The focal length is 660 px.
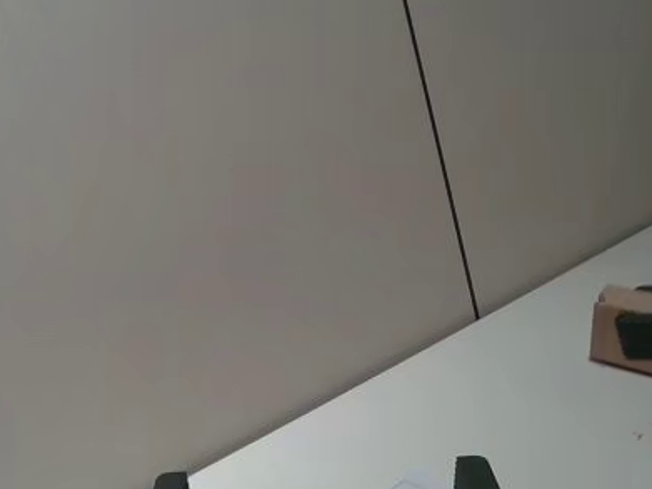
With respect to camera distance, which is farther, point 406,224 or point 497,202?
point 497,202

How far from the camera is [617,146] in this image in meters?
0.71

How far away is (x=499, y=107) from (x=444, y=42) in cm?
8.5

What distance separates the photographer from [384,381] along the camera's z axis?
55.1 centimetres

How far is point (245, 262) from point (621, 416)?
28.2 centimetres

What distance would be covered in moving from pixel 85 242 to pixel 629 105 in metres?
0.58

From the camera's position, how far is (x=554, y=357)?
0.53m

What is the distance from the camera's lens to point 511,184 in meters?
0.64

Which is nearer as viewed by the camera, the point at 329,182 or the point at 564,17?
the point at 329,182

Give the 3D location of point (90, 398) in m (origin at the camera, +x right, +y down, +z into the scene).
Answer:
(-0.164, 0.107, 0.445)

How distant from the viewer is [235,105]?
1.585 feet

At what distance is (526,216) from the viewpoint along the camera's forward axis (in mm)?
653

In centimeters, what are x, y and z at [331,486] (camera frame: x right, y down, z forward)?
(0.3, 16.1, 43.2)

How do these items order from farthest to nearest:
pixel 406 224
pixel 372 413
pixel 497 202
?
1. pixel 497 202
2. pixel 406 224
3. pixel 372 413

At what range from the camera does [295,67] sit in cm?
50.6

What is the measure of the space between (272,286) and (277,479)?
0.477 ft

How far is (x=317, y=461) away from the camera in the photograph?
18.16 inches

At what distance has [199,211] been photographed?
47.6 centimetres

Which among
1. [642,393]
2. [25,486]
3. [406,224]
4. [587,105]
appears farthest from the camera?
[587,105]

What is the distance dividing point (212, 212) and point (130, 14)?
0.15m

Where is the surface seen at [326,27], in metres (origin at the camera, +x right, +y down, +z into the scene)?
(-0.001, -0.168, 0.516)

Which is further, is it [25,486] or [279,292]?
[279,292]

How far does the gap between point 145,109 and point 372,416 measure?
280 mm
